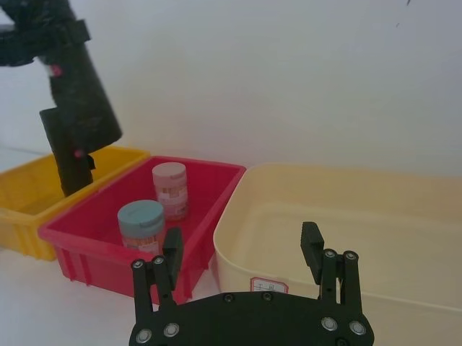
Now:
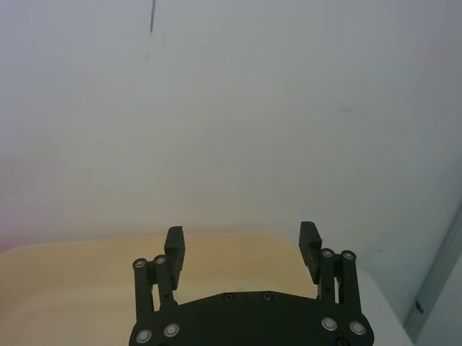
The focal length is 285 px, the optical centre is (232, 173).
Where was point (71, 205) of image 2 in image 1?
[300, 145]
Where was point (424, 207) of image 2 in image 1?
out of view
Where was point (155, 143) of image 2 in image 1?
[385, 96]
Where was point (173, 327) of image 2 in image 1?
on the gripper
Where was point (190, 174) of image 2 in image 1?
[408, 126]
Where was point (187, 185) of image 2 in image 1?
[402, 135]
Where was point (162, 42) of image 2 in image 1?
[417, 11]
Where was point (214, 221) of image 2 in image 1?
[418, 172]
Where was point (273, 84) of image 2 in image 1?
out of view
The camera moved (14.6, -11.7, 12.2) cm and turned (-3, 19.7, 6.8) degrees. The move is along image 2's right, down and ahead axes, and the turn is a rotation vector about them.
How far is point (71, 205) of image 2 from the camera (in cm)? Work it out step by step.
Same point in image 1: (300, 145)
Lens distortion: small
Without the rotation = (300, 145) rotated by (3, -19.7, -6.8) degrees = (196, 128)
Disparity in x = 196 - 71 = 125 px
Pixels from centre = 196 - 232 = -36 px
Depth = (focal length · move right - pixels from centre · move ahead) / disparity = (285 · 14.6 - (-36) · 12.2) / 125 = (4161 - (-439.2)) / 125 = 4600.2 / 125 = 36.8 cm
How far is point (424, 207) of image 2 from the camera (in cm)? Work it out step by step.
Same point in image 1: out of view, so can't triangulate
Depth by eye ≈ 38.9 cm
